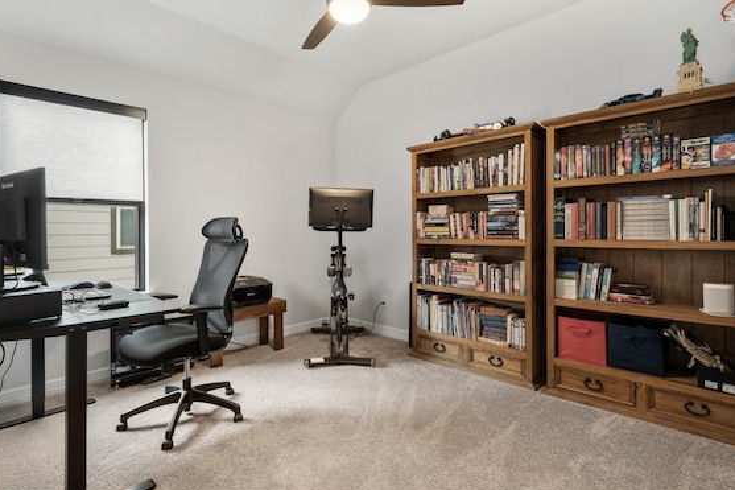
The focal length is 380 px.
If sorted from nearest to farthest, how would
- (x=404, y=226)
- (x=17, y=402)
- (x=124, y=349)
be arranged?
(x=124, y=349) < (x=17, y=402) < (x=404, y=226)

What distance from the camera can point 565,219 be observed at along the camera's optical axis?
2.73 metres

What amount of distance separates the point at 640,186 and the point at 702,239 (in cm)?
57

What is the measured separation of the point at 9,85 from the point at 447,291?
11.5 feet

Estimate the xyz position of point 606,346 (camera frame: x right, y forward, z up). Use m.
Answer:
(1.53, 2.56, -0.65)

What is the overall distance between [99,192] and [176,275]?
0.90m

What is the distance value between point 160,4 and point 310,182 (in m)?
2.17

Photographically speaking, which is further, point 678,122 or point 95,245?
point 95,245

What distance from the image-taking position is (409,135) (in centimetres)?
398

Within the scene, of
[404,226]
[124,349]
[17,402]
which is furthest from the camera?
[404,226]

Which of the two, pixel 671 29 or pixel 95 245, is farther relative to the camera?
pixel 95 245

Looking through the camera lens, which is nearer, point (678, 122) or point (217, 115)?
point (678, 122)

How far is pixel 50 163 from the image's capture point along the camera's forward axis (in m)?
2.71

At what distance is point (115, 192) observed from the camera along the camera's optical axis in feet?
9.99

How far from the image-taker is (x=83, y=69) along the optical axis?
278 cm

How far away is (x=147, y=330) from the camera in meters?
2.34

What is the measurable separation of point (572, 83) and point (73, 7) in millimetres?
3597

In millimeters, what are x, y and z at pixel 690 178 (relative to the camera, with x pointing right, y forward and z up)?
(2044, 2526, 420)

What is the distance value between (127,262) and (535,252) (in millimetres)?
3343

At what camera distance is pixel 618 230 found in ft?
8.35

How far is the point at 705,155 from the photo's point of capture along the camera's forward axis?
225 centimetres

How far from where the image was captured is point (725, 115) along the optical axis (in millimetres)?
2396

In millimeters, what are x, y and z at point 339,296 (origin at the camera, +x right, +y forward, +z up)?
(-252, 3401, -454)
